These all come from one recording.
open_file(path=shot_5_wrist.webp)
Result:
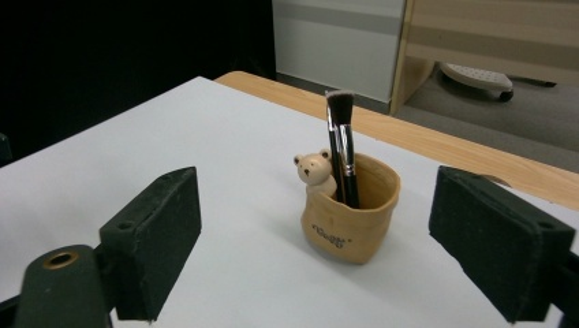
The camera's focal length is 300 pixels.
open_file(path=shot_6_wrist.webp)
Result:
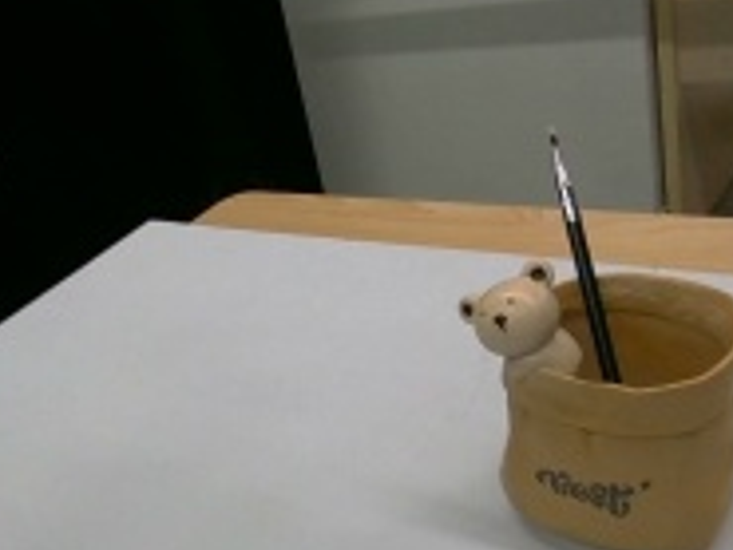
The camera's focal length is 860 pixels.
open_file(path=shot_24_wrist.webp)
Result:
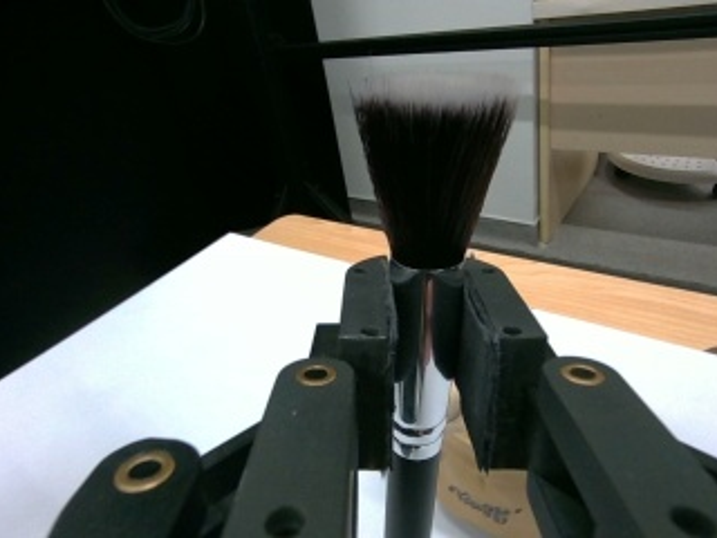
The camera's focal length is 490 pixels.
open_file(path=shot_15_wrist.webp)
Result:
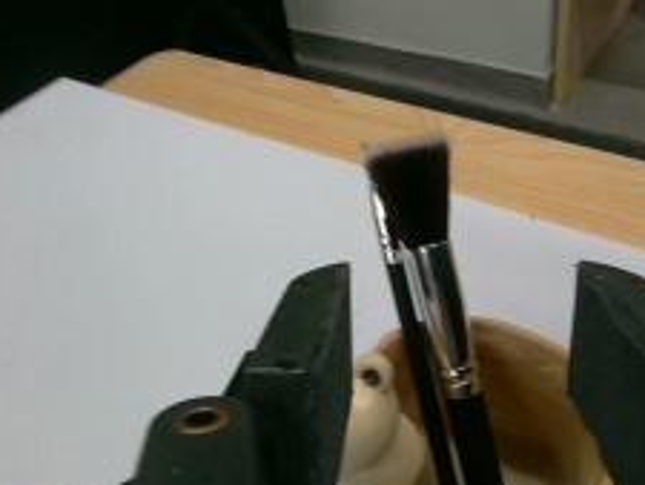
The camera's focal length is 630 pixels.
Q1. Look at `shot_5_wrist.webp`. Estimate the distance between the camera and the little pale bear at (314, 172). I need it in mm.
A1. approx. 232 millimetres

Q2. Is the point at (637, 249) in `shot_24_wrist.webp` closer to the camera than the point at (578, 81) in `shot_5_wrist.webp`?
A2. no

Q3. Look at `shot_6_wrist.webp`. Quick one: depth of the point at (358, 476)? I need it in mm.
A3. approx. 371 millimetres

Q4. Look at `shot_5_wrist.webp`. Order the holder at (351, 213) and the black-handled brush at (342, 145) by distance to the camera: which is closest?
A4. the holder

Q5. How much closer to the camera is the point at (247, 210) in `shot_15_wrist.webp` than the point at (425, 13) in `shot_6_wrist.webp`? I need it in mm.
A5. 1272 millimetres

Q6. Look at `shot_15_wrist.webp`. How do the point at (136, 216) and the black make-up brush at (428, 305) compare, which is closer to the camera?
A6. the black make-up brush at (428, 305)

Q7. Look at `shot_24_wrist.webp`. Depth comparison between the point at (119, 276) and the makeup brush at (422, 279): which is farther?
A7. the point at (119, 276)

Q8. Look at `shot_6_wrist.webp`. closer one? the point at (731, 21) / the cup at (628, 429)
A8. the cup at (628, 429)

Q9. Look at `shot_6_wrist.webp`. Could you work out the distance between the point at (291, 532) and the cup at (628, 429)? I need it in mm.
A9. approx. 149 millimetres

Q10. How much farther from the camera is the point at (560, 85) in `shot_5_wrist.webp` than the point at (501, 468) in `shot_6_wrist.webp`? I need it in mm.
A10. 1395 millimetres

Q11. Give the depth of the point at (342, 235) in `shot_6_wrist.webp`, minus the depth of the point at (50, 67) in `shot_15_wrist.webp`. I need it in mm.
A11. -764 millimetres

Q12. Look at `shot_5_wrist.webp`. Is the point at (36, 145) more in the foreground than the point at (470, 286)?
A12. no

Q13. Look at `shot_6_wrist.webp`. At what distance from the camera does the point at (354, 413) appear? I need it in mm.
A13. approx. 412 millimetres

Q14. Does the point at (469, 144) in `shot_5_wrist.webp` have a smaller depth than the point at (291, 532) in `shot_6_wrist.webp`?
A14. no

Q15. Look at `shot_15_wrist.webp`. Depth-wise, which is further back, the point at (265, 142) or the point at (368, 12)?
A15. the point at (368, 12)

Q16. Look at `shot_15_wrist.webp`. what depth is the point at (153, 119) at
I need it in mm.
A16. approx. 465 millimetres

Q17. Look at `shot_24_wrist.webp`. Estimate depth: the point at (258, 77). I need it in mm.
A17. approx. 1473 millimetres

